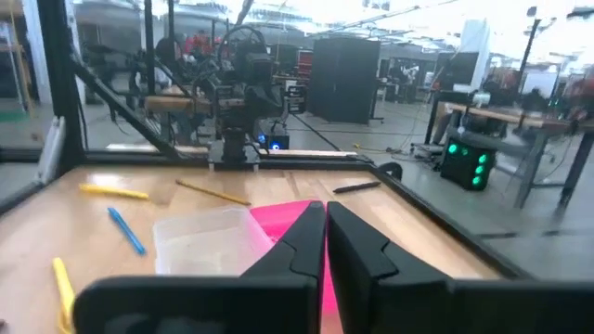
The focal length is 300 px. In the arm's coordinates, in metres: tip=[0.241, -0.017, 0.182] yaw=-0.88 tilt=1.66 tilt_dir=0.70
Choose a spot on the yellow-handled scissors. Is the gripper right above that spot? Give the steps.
Yellow-handled scissors: pixel (65, 288)
Spot straight below the gripper: below the picture
Offset right in the picture ~ -0.242 m
Offset up in the picture ~ 0.172 m
Picture right, in the arm's axes = (cos(yaw), sin(yaw)) = (cos(-0.88), sin(-0.88)) = (0.637, -0.771)
Picture up, in the arm's axes = (-sin(yaw), cos(yaw)) = (0.771, 0.637)
Move = offset right * picture right + offset up * picture up = -0.242 * (0.637, -0.771) + 0.172 * (0.771, 0.637) = (-0.022, 0.296) m
Target = tip + move = (0.241, -0.017) + (-0.022, 0.296) = (0.219, 0.279) m
Length of the move = sqrt((-0.022)**2 + 0.296**2) = 0.297 m
Lined up (within 0.02 m)? 0.297 >= 0.02, so no
